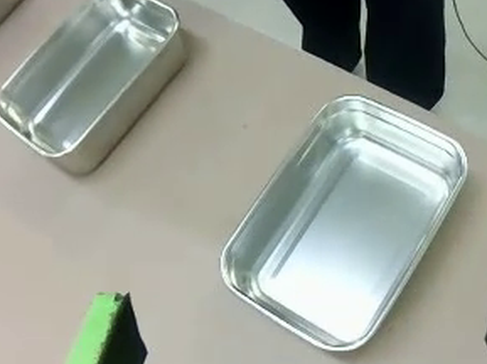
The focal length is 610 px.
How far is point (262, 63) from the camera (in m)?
0.579
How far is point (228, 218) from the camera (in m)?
0.512
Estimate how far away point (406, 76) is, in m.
1.276
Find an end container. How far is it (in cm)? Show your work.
Position in the image: (347, 216)
Edge pixels: (279, 322), (409, 117)
Span in pixels = √((409 − 279)² + (322 − 117)²) = 243 px
Actual span ≈ 19.0 cm
Distance = focal length × actual span ÷ span in pixels = 610 × 19.0 ÷ 243 = 47.7 cm
